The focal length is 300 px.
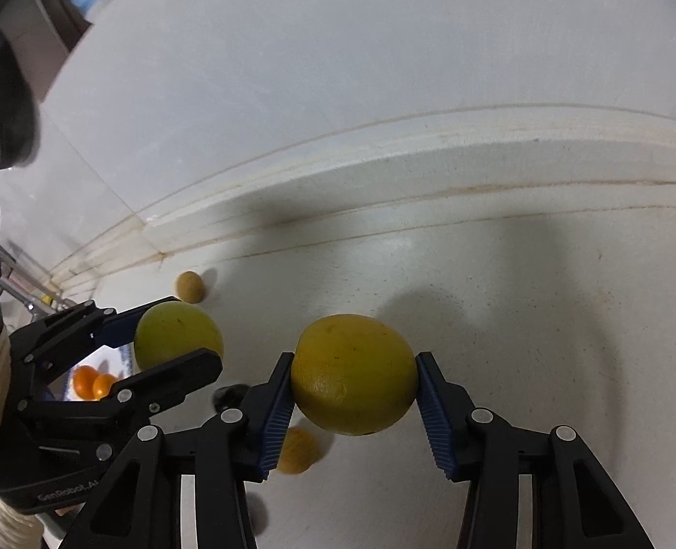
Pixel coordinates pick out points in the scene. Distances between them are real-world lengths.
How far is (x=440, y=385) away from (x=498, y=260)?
109 mm

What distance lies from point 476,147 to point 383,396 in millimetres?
164

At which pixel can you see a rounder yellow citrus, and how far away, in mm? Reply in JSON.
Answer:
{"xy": [355, 373], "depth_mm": 92}

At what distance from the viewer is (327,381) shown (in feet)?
0.305

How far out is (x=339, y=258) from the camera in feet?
0.692

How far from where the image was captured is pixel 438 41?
123 millimetres

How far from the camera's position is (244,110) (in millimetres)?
177

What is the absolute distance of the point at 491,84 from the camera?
13.9 centimetres

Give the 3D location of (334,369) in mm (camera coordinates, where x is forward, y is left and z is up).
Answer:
(94, 1, -31)

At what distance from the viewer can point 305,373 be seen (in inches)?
3.83

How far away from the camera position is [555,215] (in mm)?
163

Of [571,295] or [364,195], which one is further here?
[364,195]

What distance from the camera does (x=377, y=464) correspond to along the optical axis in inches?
5.10

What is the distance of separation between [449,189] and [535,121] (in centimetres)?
8.4

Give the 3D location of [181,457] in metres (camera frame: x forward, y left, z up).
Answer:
(0.062, 0.044, -0.050)

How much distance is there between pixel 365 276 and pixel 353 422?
11.4cm

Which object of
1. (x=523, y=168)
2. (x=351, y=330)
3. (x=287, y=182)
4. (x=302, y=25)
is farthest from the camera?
(x=287, y=182)

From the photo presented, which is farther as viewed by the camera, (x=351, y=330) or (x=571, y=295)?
(x=571, y=295)
